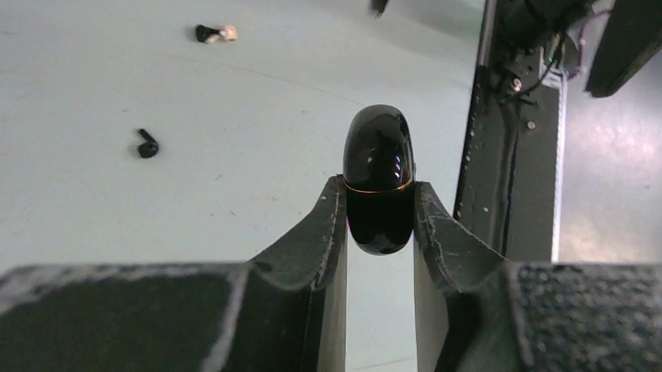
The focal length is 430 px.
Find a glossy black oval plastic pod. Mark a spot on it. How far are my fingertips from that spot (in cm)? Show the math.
Where the fingertips would meet: pixel (386, 190), depth: about 14.9 cm
Glossy black oval plastic pod: pixel (377, 170), depth: about 12.7 cm
Forward = object depth - fingertip depth = 12.7 - 14.9 = -2.2 cm
Right of the fingertips: about -0.2 cm
Down from the fingertips: about -0.9 cm
Total distance = sqrt(forward^2 + right^2 + down^2) = sqrt((-2.2)^2 + (-0.2)^2 + (-0.9)^2) = 2.4 cm
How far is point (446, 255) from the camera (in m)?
0.082
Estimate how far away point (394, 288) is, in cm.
41.8
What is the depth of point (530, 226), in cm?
48.2
